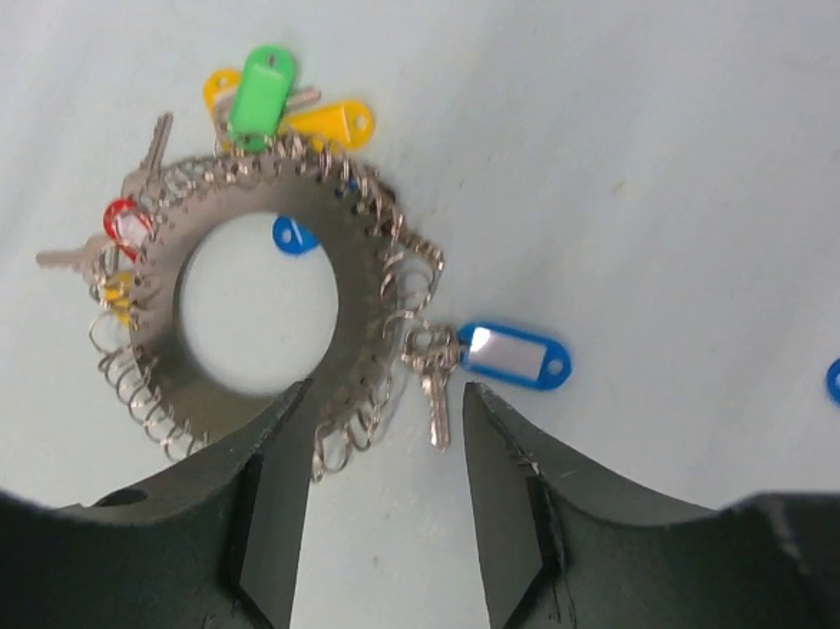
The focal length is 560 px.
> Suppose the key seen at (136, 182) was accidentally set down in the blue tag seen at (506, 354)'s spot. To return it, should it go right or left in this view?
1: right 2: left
2
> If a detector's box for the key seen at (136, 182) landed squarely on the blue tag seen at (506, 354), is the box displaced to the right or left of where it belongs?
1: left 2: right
2
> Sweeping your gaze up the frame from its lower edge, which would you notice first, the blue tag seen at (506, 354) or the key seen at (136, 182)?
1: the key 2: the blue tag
2
